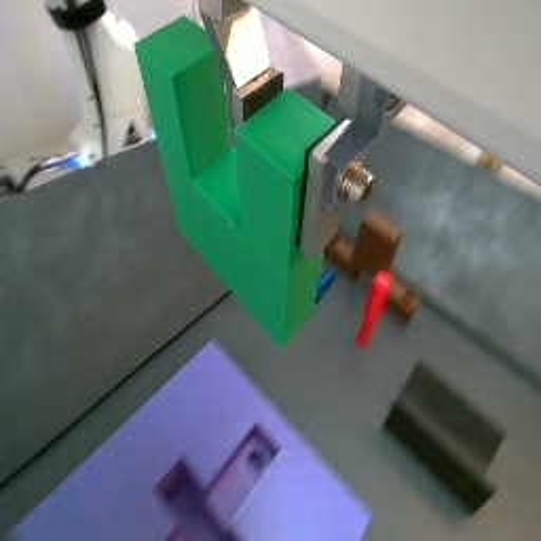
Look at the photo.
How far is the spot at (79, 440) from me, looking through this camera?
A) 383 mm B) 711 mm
A
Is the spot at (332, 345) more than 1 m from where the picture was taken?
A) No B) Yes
A
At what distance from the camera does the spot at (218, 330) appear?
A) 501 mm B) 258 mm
A
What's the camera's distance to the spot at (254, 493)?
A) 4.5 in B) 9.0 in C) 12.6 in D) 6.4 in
C
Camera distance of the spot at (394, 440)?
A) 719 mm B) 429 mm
B
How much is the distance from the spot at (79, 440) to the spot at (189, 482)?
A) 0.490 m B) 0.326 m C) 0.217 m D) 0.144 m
D
